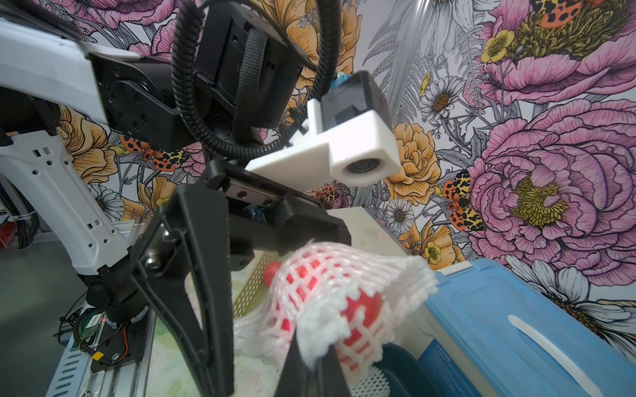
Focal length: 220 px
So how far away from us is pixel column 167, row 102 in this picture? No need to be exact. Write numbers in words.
One hundred eighty-two millimetres
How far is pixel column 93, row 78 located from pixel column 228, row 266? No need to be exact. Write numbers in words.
Two hundred twenty-two millimetres
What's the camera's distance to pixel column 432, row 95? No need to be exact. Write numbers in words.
Six hundred sixty-one millimetres
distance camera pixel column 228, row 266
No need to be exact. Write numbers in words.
Ninety-nine millimetres
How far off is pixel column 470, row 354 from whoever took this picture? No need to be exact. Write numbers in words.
Three hundred fourteen millimetres
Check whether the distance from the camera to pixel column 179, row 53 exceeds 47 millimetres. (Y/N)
Y
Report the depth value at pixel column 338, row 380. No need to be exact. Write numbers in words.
Sixty-four millimetres
